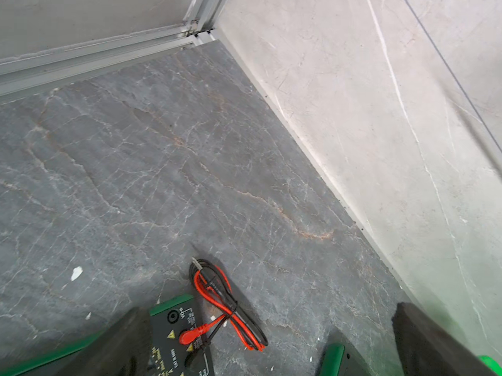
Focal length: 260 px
Please estimate how far the dark green meter at (179, 347) lies ahead of the gripper tips along its pointing axis.
A: 33 mm B: 49 mm C: 72 mm
-> C
The dark green meter at (179, 347): lateral and vertical shift needed to align the TCP?
A: left: 79 mm, up: 133 mm B: left: 79 mm, down: 133 mm C: right: 79 mm, up: 133 mm D: right: 79 mm, down: 133 mm
-> B
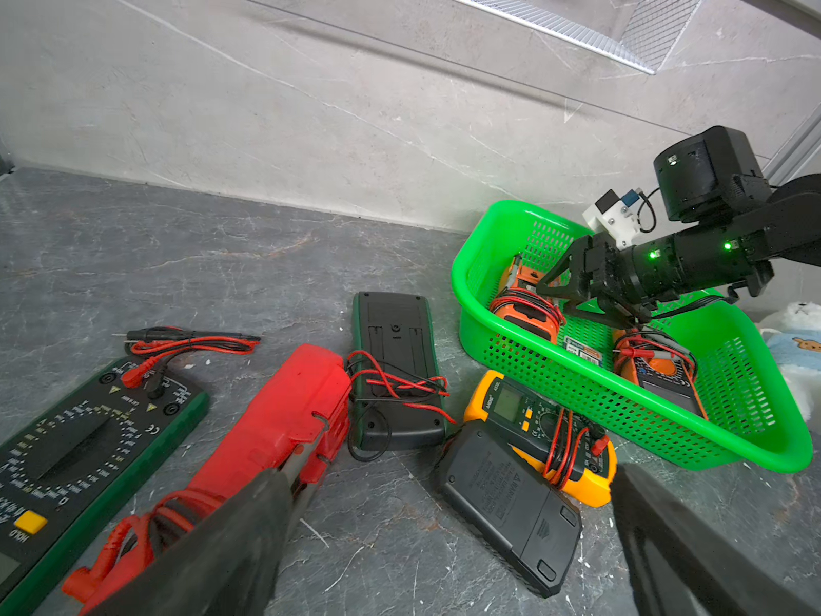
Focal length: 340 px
Please estimate how far the orange multimeter at (524, 314) lies ahead of the gripper tips along its pointing axis.
A: 157 mm B: 49 mm C: 280 mm D: 88 mm
-> C
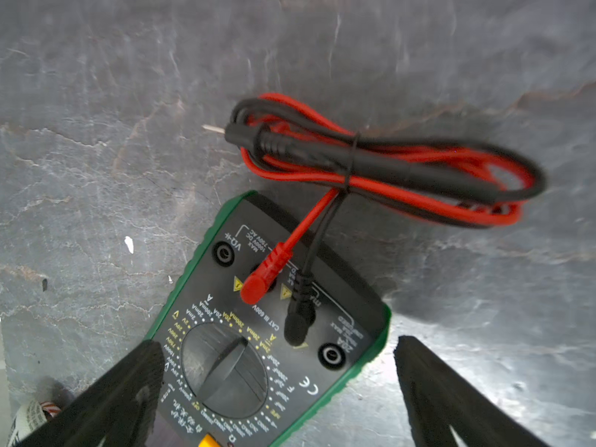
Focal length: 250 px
Please estimate how far the bundled test leads at (386, 166) lies ahead of the gripper tips along its pointing axis.
-> 11 mm.
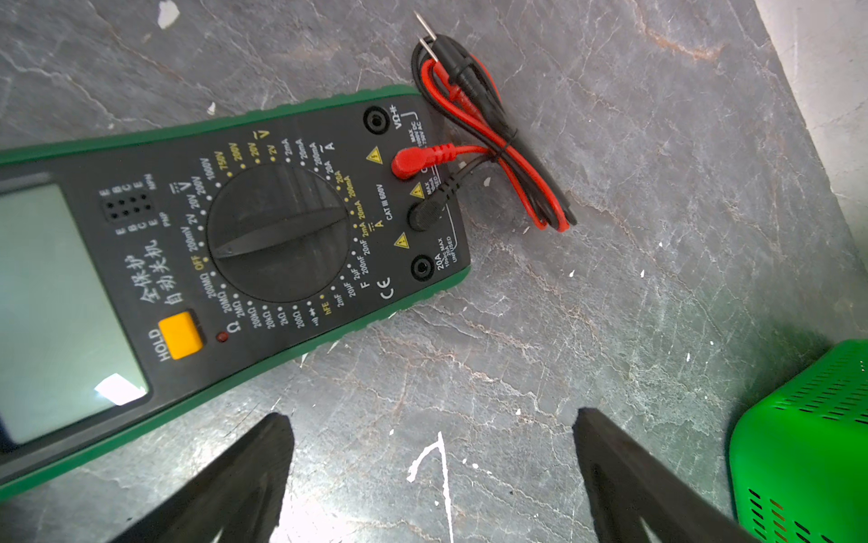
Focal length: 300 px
Please estimate how far the green multimeter at (262, 235) lies ahead of the gripper tips along its pointing axis.
A: 67 mm B: 14 mm C: 31 mm
-> C
